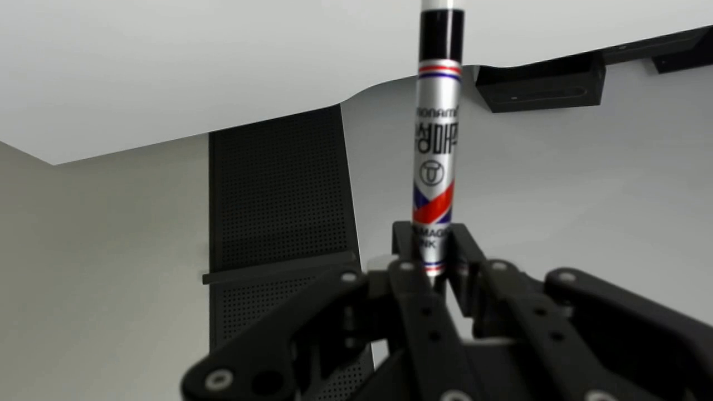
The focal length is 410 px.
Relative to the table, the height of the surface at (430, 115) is 269 millimetres.
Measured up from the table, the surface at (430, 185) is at 290 millimetres.
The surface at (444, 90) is 263 millimetres above the table.
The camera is 343 millimetres above the table.
